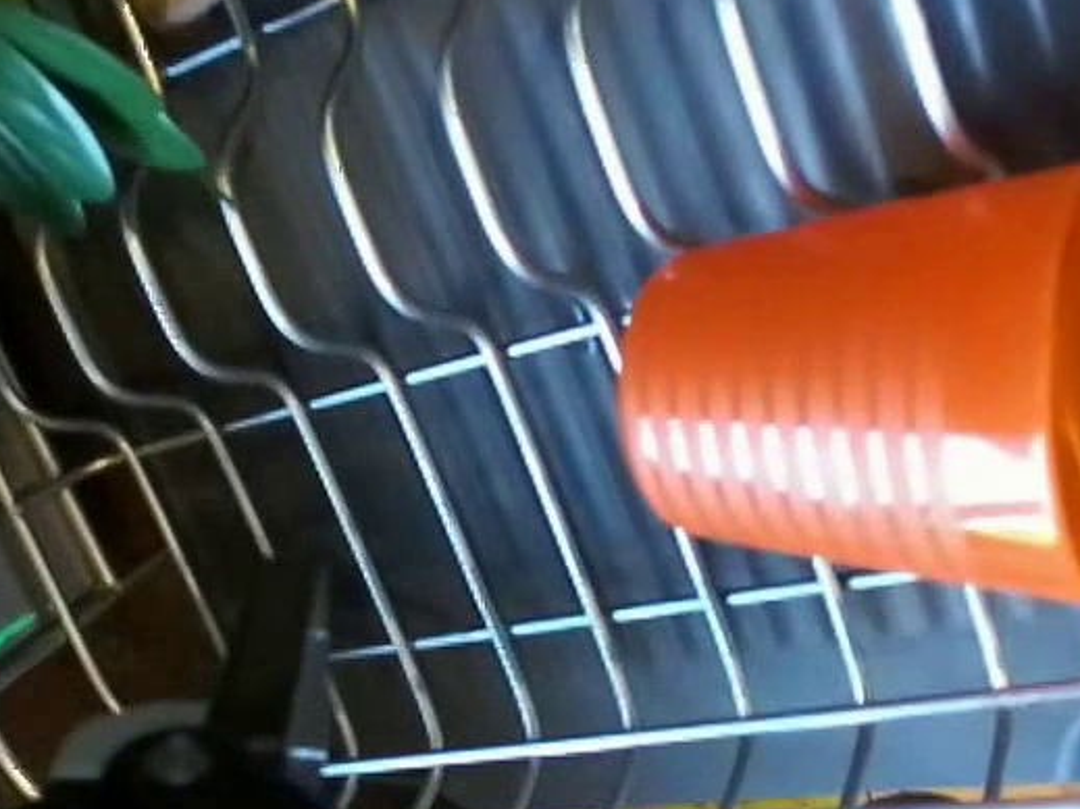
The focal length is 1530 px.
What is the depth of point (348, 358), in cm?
38.2
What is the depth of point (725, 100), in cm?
31.0
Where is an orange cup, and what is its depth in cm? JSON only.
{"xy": [891, 383], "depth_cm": 25.0}
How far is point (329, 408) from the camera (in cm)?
39.2
